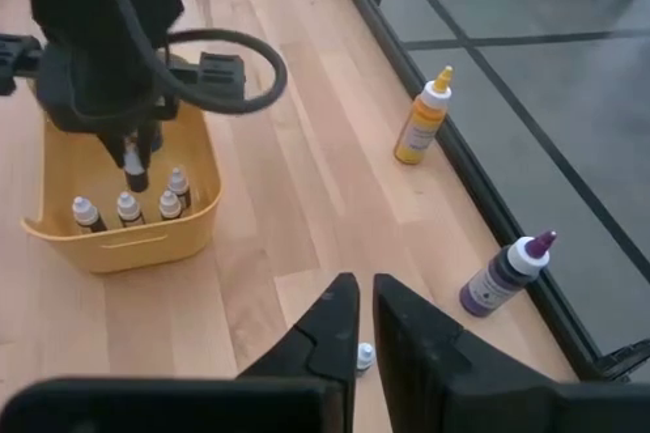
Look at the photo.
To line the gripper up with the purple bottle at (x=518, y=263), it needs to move 15 centimetres to the right.
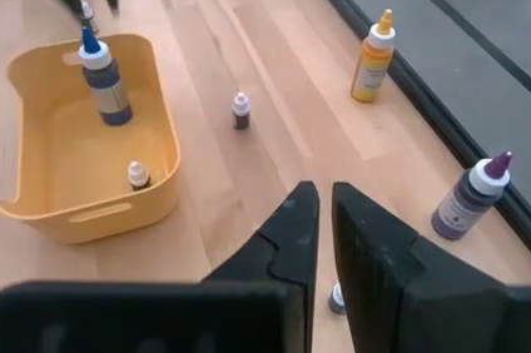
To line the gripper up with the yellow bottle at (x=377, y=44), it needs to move 9 centimetres to the right.
